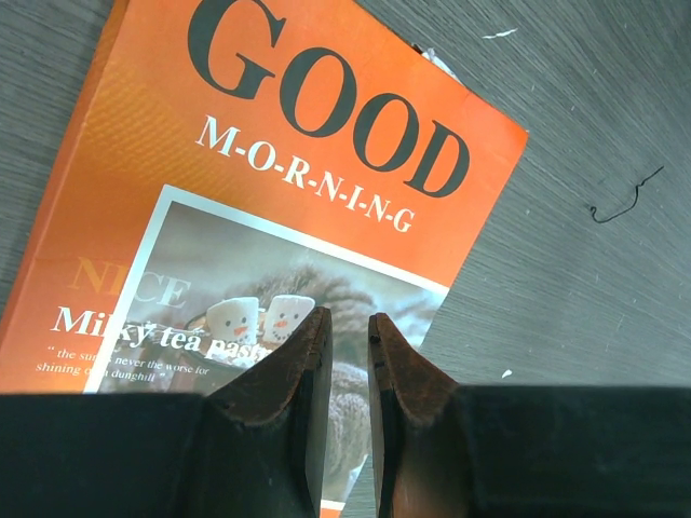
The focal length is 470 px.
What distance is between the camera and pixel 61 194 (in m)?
0.141

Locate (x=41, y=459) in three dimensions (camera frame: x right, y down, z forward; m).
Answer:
(-0.020, 0.013, 0.031)

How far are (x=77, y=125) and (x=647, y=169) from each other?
1.286 ft

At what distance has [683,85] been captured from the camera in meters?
0.351

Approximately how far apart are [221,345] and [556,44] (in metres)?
0.249

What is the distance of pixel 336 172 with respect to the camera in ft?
0.615

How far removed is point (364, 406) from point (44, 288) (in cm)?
15.5

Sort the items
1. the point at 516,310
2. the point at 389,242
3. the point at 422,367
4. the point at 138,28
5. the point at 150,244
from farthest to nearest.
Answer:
the point at 516,310 → the point at 389,242 → the point at 150,244 → the point at 138,28 → the point at 422,367

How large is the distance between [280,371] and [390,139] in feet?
0.423

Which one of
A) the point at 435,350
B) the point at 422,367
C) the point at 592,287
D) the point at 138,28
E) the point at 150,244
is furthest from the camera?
the point at 592,287

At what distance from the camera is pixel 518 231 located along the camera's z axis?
1.010ft

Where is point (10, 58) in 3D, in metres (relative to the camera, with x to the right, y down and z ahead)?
(-0.106, -0.064, 0.149)

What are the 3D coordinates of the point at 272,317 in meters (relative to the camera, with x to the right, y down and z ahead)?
(-0.030, 0.025, 0.196)

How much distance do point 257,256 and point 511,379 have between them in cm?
26.5

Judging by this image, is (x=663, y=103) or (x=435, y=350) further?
(x=663, y=103)

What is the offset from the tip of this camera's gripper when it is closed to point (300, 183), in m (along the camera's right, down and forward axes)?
(-0.018, -0.048, 0.033)

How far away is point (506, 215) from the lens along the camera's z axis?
296 mm

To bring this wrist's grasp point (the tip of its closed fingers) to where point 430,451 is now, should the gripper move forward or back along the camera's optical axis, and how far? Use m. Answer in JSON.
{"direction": "back", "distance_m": 0.102}

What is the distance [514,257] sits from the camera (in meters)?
0.315

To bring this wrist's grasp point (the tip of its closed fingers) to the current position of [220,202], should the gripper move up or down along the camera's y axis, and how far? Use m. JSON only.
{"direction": "up", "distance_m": 0.039}

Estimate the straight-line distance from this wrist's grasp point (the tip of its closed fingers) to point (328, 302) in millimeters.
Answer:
59

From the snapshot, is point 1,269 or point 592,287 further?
point 592,287

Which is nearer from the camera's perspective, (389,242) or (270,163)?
(270,163)

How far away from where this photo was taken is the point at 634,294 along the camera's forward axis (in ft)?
1.394

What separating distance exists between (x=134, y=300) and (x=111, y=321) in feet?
0.033

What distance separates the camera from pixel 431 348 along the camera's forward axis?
0.303 meters

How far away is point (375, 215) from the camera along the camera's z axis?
203 mm
